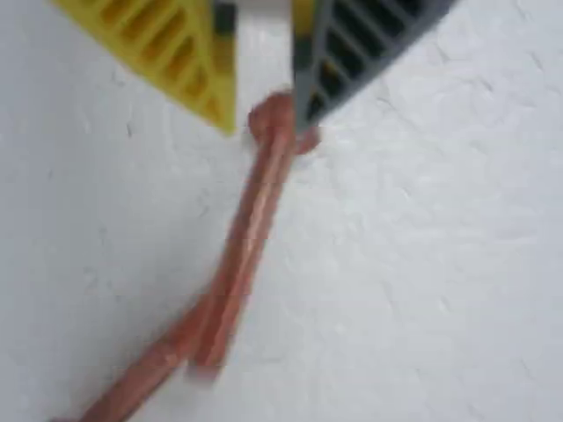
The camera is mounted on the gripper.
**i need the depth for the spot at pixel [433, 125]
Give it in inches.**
9.2 inches.

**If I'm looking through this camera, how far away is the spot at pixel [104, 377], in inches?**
9.3 inches.

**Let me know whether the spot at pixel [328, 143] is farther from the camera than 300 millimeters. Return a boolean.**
False

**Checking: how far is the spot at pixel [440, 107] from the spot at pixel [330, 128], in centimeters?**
6.5 centimeters.

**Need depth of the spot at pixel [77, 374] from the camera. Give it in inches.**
9.4 inches.

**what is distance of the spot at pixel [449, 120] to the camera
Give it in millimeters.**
234 millimeters.

